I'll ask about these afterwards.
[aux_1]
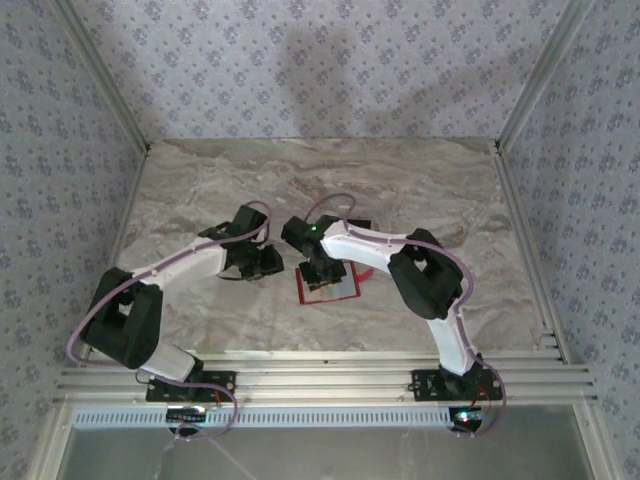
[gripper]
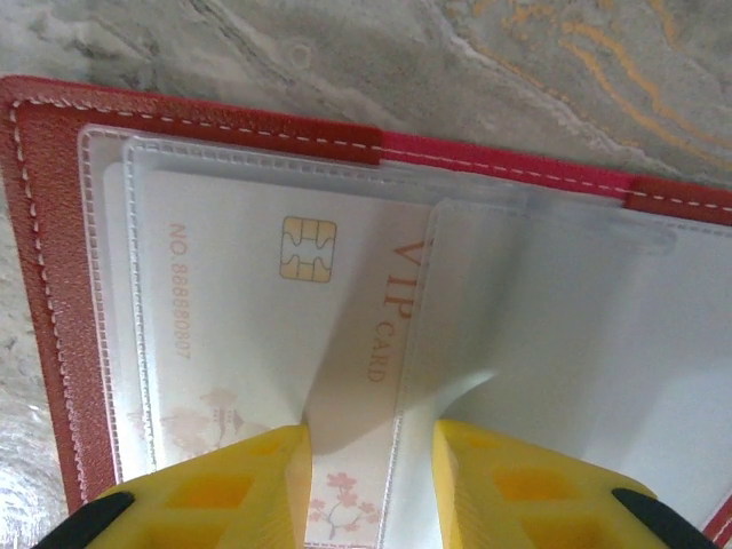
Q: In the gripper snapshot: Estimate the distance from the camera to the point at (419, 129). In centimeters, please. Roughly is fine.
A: 7 centimeters
